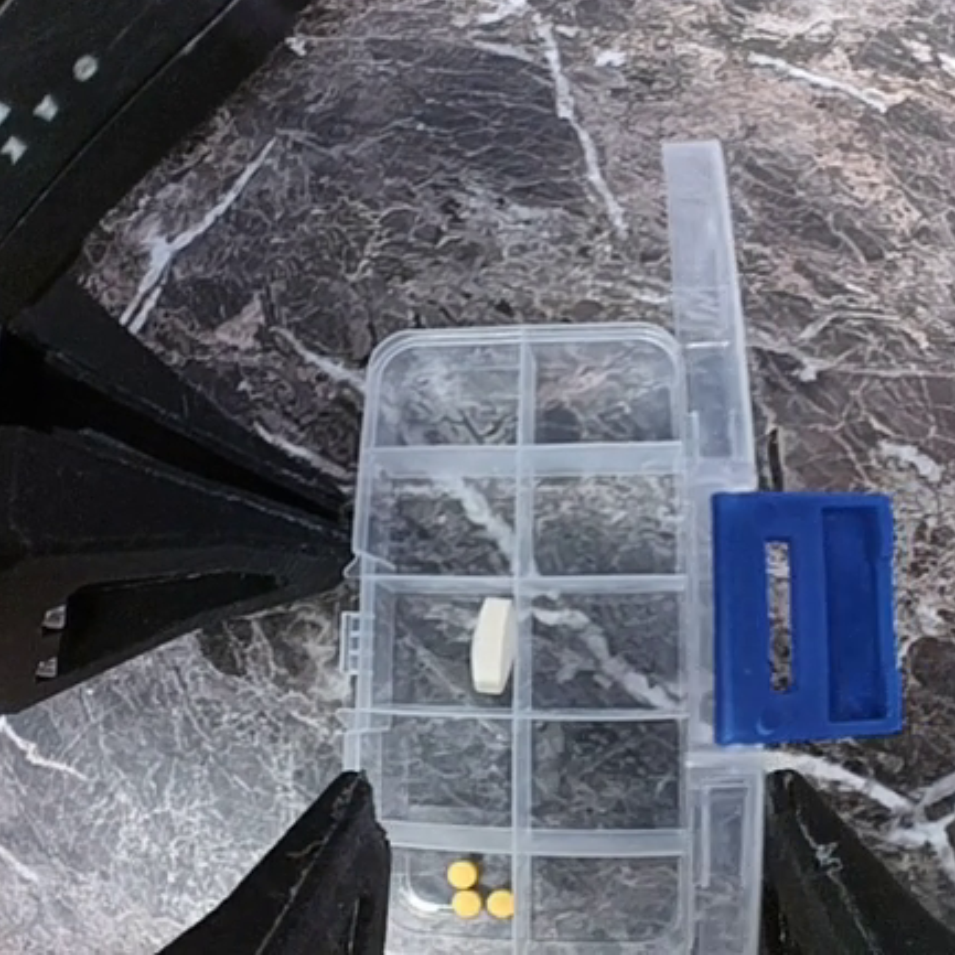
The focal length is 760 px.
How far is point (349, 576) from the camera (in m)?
0.16
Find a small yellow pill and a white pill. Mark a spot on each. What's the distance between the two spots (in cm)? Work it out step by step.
Small yellow pill: at (468, 900), depth ≈ 13.1 cm
White pill: at (492, 640), depth ≈ 14.3 cm
Offset in the image plane ≈ 5.4 cm
Depth offset = 14.3 − 13.1 = 1.2 cm
Total distance = √(offset in the image plane² + depth offset²) = √(5.4² + 1.2²) = 5.5 cm
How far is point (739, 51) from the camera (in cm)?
19.7
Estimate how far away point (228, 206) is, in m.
0.19
